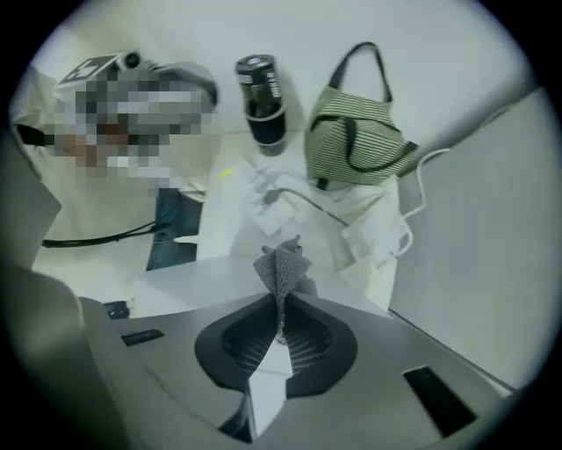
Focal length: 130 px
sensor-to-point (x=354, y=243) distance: 0.317 metres
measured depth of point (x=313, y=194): 0.340 metres
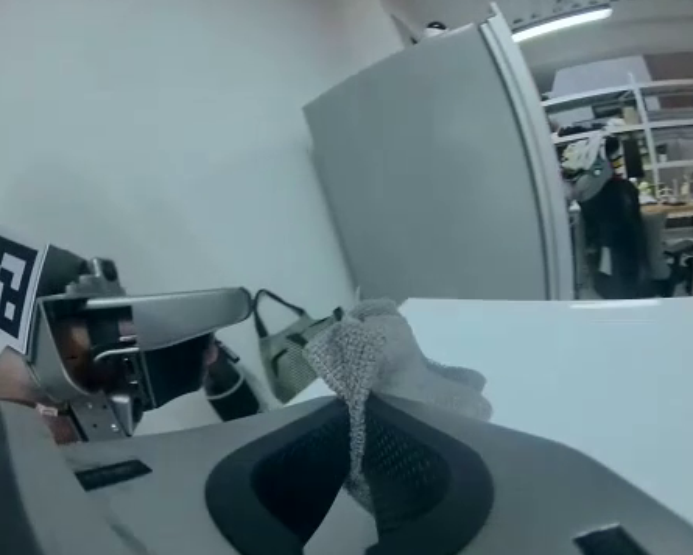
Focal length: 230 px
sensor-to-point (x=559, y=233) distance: 0.435 metres
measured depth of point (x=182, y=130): 0.534 metres
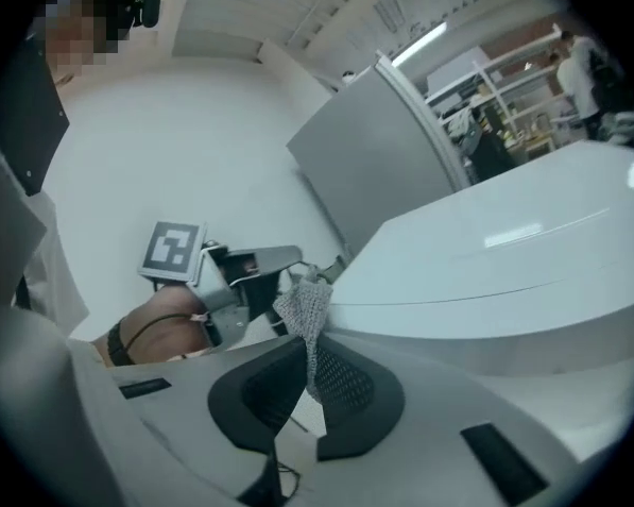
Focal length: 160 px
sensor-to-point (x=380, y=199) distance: 0.687 metres
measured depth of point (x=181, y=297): 0.118 metres
